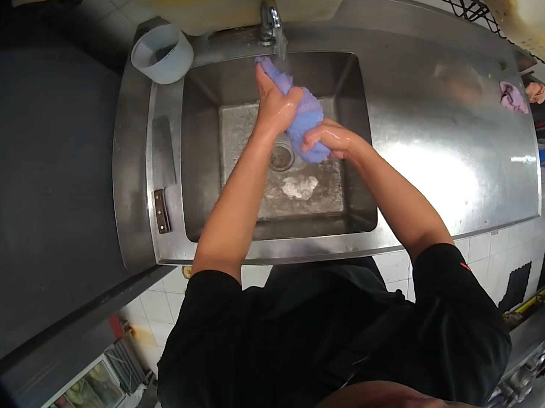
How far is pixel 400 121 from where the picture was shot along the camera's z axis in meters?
0.52

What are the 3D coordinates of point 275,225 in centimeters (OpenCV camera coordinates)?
(1.2, 8.6, 92.9)

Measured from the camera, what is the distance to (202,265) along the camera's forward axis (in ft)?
1.14

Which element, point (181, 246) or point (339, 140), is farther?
point (181, 246)

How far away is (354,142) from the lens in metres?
0.38

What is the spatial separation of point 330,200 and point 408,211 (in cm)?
55.7

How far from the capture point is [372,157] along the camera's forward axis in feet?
1.22

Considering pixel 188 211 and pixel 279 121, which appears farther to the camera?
pixel 188 211

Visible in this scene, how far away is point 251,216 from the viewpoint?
37.9 cm

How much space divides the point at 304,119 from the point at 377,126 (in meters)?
0.28

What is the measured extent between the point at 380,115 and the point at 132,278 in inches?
31.48

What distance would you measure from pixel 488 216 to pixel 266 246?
2.563ft

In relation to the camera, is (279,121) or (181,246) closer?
(279,121)

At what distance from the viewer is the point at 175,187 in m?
0.58

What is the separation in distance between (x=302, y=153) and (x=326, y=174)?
1.704 feet

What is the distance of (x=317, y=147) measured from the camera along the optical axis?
38.9 cm

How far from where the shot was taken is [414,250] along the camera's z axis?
0.33 m

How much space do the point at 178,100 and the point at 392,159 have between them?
617 millimetres

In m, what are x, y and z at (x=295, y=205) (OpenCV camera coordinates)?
(0.091, 0.006, 0.906)

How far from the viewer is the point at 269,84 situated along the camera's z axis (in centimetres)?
35.0

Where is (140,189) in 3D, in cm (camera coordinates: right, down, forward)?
(-37.1, -3.8, 56.1)
